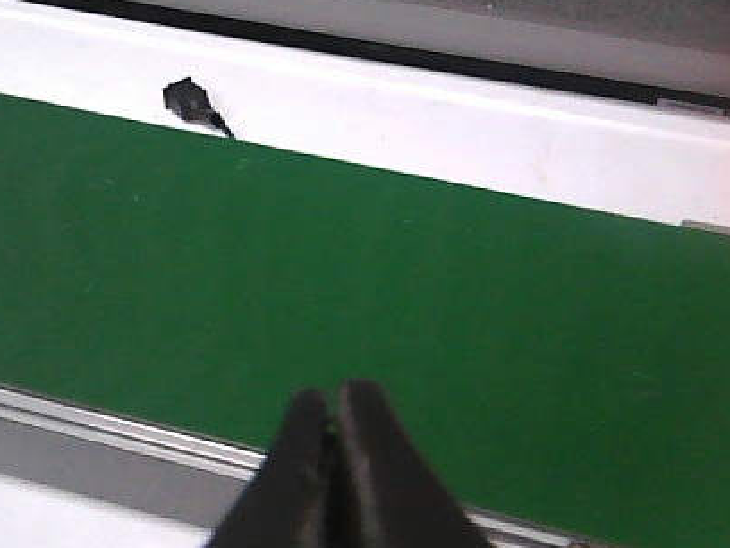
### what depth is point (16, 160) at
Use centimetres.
Depth: 38.6 cm.

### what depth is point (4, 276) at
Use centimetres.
Depth: 34.2 cm.

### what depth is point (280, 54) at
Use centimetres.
Depth: 55.9 cm.

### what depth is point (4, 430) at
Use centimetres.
Depth: 33.3 cm.

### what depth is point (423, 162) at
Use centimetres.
Depth: 49.9 cm.

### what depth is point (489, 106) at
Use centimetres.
Depth: 53.3 cm.

